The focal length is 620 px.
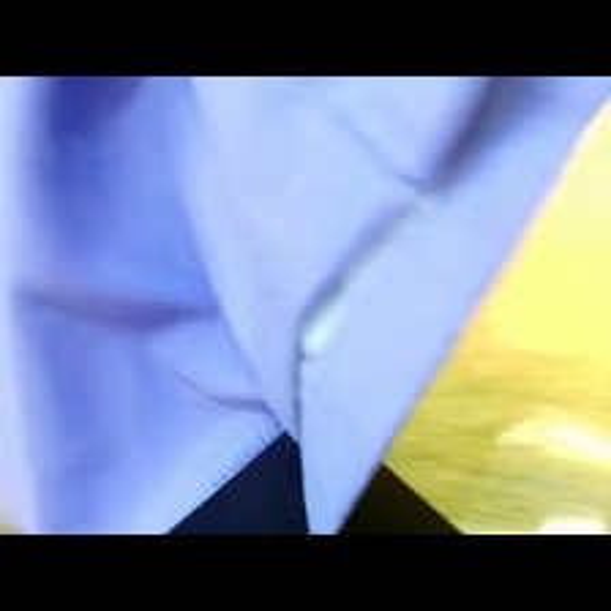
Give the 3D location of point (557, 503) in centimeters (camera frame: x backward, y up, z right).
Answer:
(-17.8, -4.6, 8.3)

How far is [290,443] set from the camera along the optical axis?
14.5 cm

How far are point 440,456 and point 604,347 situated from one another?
0.059 meters

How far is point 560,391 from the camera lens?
16.9cm

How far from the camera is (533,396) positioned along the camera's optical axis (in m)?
0.173

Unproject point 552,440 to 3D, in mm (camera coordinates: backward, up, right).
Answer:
(-174, -28, 80)

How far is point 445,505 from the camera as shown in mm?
199

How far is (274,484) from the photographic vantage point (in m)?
0.122

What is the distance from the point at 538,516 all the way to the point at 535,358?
48 millimetres

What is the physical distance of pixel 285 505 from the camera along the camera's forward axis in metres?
0.115

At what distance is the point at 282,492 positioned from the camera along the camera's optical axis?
0.390 ft

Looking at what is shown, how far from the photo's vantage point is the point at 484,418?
0.602 ft

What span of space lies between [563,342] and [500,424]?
30 millimetres

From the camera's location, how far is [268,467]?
13.0 cm

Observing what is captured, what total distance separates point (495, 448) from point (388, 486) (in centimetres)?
7.7

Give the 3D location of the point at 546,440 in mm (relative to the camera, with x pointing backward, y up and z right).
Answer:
(-174, -28, 78)
